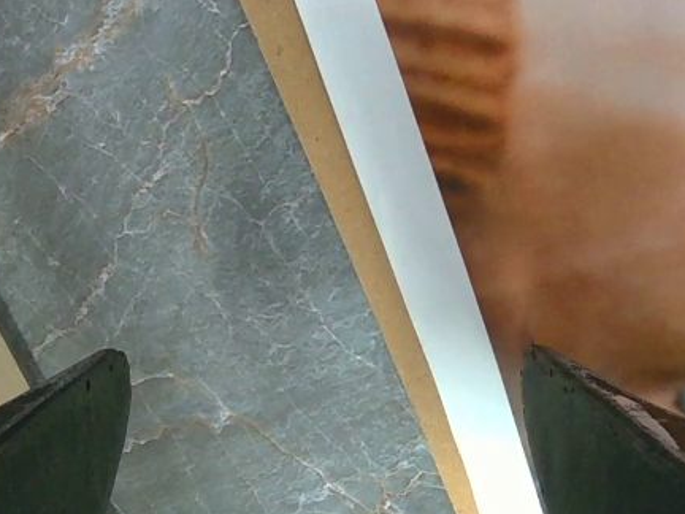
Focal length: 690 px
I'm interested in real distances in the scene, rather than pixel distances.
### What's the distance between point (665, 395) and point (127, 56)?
About 0.145 meters.

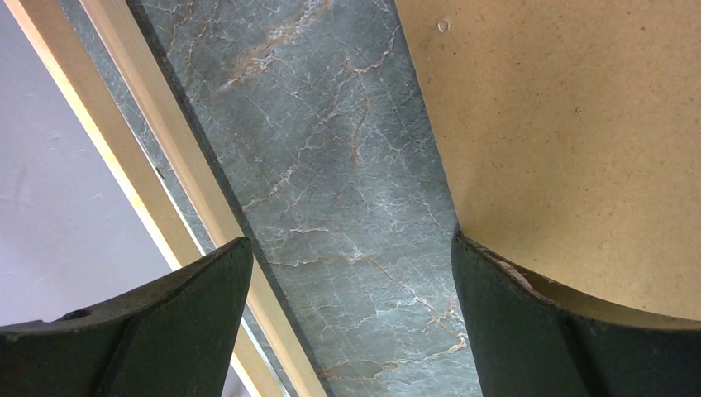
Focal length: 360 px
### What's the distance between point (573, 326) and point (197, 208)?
About 0.177 meters.

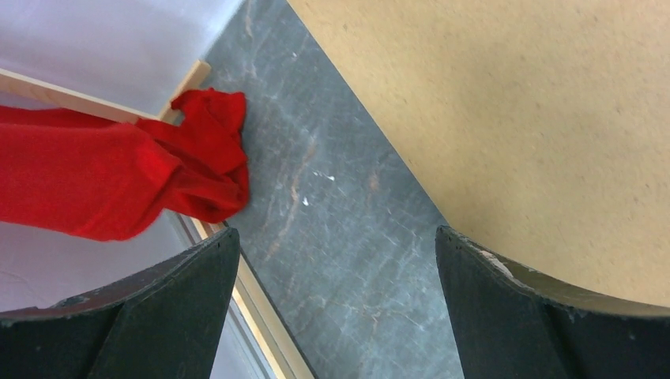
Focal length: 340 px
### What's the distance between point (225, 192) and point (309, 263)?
About 0.134 meters.

